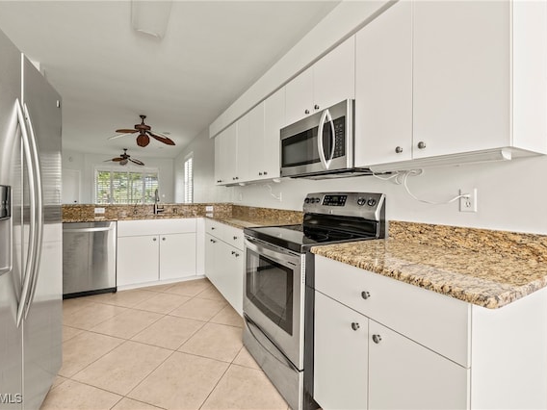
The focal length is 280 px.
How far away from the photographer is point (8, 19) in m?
1.89

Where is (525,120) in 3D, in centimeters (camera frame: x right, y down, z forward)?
(90, -30, 105)

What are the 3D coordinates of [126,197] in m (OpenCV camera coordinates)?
(-4.43, -0.22, 8.34)

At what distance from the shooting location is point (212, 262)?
11.3 ft

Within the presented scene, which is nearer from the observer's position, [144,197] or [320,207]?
[320,207]

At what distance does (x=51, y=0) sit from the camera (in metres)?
1.71

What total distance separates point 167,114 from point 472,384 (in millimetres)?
4332

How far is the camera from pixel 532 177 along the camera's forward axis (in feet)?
3.92

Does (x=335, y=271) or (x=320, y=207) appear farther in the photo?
(x=320, y=207)

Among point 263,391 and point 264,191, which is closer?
point 263,391

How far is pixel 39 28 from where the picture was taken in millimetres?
1987

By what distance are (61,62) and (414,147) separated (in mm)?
2994

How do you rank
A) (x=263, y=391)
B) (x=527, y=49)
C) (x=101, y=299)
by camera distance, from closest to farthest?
1. (x=527, y=49)
2. (x=263, y=391)
3. (x=101, y=299)

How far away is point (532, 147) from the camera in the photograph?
1.08m

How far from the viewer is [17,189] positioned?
1.12m

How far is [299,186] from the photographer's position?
2.67m

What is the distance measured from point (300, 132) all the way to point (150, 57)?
1523 mm

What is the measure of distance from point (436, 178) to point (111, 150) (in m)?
7.86

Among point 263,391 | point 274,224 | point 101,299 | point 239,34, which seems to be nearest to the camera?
point 263,391

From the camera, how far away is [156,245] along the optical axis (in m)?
3.53

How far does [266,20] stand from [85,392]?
2602 mm

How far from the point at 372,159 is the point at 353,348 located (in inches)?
36.2

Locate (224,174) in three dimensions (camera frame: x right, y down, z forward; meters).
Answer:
(-0.64, -0.40, 3.66)
